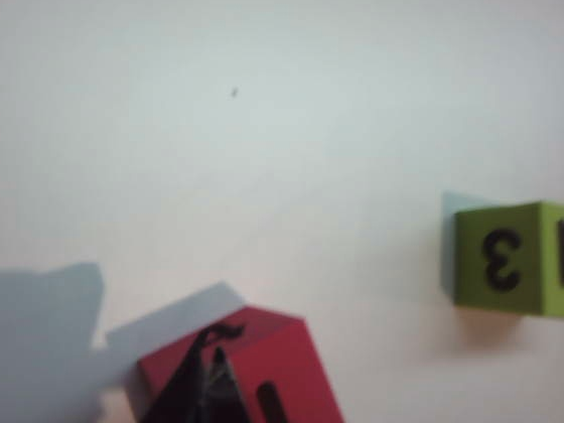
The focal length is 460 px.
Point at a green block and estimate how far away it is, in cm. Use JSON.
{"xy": [509, 259], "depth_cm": 21.2}
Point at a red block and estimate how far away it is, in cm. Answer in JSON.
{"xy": [274, 351], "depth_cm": 14.2}
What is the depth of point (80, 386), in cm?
16.7
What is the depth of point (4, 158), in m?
0.172
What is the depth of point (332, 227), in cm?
21.8
